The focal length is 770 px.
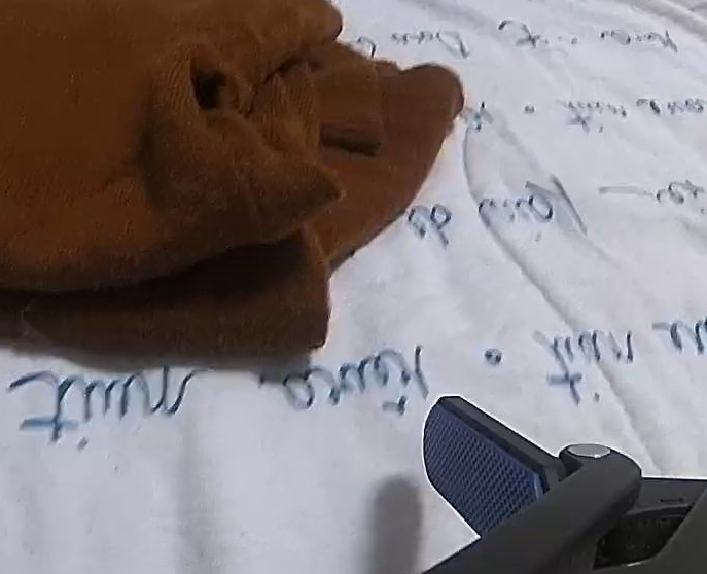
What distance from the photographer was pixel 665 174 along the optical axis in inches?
11.11

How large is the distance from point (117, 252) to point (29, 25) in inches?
5.16

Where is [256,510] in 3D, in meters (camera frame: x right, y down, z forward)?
(-0.019, 0.048, 0.160)

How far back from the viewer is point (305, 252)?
0.186 meters

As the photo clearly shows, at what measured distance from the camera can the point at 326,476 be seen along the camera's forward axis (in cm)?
17.0

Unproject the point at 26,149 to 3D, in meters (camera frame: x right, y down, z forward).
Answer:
(-0.090, -0.038, 0.196)

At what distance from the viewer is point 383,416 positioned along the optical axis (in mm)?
184

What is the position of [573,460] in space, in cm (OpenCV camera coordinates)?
(3.0, 2.3, 9.9)

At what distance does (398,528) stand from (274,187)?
8.0cm

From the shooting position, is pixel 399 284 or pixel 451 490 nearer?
pixel 451 490

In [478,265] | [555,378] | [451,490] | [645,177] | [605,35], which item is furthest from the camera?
[605,35]

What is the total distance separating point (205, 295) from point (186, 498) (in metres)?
0.048

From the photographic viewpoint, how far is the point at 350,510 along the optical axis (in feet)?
0.537

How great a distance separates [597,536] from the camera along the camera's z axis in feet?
0.267

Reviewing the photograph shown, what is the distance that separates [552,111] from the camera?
31.2 cm

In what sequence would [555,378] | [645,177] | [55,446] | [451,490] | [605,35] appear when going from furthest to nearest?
[605,35] > [645,177] > [555,378] > [55,446] > [451,490]

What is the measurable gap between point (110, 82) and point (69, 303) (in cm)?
8.5

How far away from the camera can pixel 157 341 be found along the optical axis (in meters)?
0.179

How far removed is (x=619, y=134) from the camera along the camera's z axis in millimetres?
303

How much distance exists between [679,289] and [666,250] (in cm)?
1.8

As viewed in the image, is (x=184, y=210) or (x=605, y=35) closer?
(x=184, y=210)

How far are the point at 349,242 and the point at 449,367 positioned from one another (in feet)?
0.159

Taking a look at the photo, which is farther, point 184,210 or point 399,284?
point 399,284
